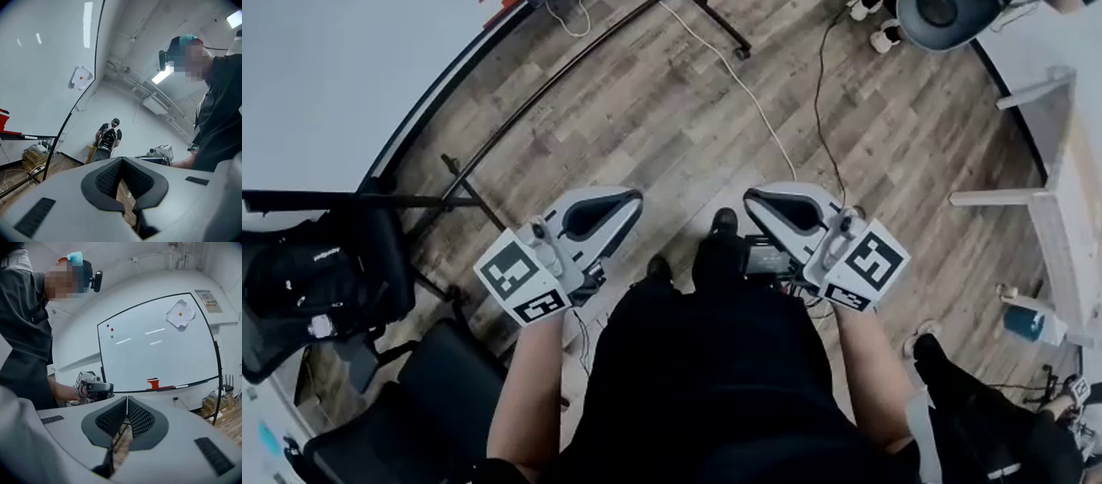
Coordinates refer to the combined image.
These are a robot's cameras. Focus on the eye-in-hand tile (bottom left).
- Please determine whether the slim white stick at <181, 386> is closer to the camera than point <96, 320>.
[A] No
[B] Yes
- [B] Yes
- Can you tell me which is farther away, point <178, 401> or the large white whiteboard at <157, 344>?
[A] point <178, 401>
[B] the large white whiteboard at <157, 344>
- [A] point <178, 401>
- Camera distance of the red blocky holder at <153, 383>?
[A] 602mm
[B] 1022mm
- [A] 602mm
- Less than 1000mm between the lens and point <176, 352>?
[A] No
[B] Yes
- [B] Yes
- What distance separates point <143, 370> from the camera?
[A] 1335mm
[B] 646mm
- [B] 646mm
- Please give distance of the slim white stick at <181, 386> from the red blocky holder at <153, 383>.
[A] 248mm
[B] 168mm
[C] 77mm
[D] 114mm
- [A] 248mm
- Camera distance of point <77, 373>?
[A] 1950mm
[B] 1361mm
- [A] 1950mm
